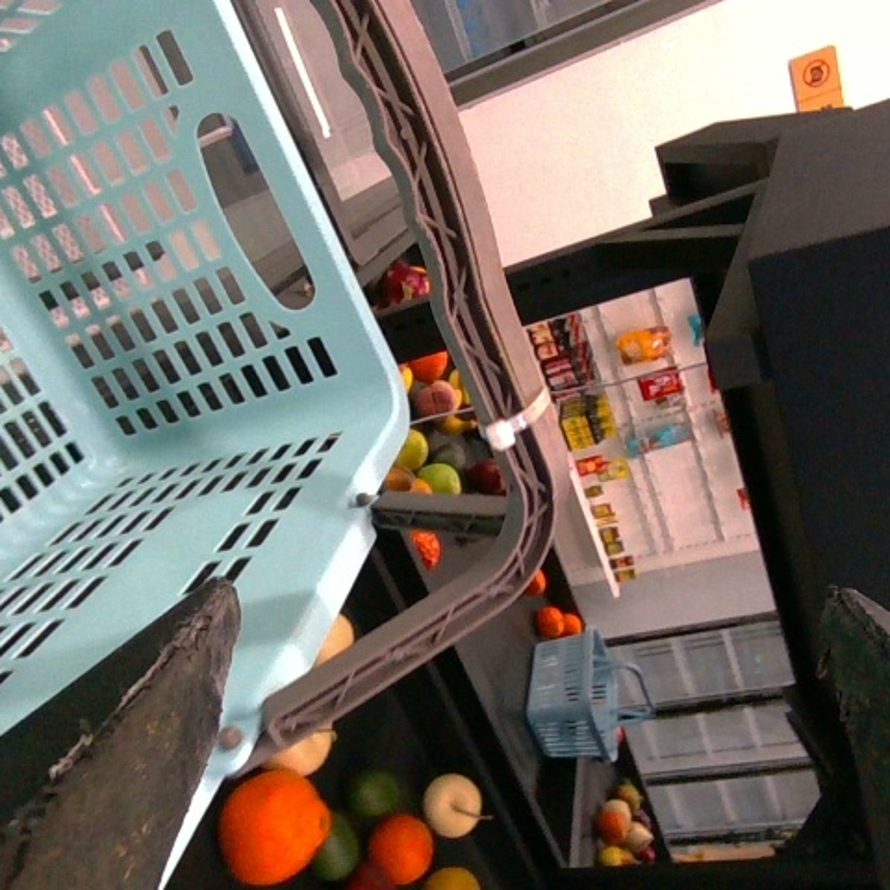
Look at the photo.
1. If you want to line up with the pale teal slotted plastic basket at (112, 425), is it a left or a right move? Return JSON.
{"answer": "left"}
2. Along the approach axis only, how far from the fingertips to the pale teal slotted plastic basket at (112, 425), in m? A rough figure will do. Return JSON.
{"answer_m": 0.31}
